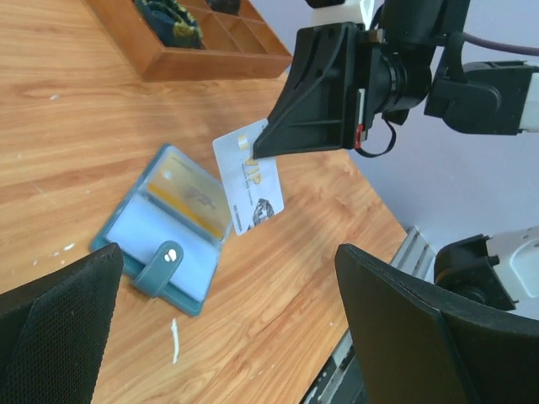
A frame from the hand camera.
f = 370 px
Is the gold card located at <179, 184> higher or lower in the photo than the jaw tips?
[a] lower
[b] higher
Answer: b
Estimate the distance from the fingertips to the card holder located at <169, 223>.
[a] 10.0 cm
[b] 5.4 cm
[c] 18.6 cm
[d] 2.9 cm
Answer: c
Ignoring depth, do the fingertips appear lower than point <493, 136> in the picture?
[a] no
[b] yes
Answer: b
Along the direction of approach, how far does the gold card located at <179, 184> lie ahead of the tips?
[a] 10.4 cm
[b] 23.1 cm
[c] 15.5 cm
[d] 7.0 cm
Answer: c
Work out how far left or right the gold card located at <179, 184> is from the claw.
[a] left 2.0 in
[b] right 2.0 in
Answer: a
